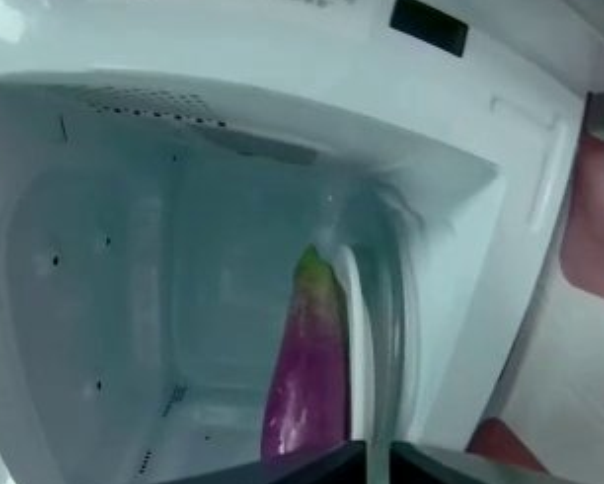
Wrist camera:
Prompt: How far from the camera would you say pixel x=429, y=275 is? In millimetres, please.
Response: 117 mm

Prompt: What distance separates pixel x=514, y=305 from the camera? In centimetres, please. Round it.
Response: 9 cm

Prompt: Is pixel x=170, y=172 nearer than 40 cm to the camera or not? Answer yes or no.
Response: Yes

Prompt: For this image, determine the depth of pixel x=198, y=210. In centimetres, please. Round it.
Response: 33 cm

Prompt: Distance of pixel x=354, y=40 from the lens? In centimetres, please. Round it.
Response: 7 cm

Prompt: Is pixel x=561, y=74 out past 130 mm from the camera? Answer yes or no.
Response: No

